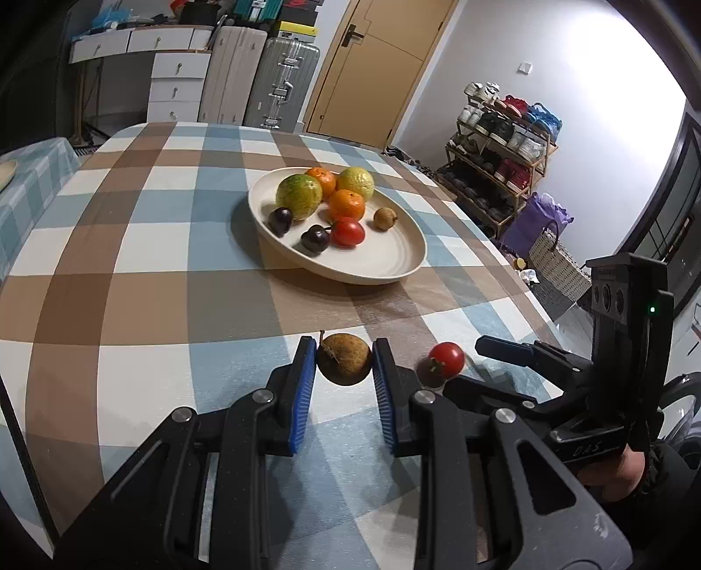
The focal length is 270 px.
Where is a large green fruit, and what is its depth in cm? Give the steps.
Pixel: (300, 193)
Edge pixels: (287, 208), (314, 178)
Size in the image = √((314 − 287)² + (208 − 178)²) = 40 px
True size ≈ 3.8 cm
Distance from the camera = focal length × true size / size in the image = 270 × 3.8 / 40 = 25.6 cm
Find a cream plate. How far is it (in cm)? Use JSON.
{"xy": [388, 256], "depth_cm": 29.0}
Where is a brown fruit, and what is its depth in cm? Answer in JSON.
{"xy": [344, 357], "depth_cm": 11.4}
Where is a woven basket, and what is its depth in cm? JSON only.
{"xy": [548, 258], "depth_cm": 89.0}
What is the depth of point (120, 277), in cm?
15.3
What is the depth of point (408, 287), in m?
0.269
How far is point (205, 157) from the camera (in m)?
0.322
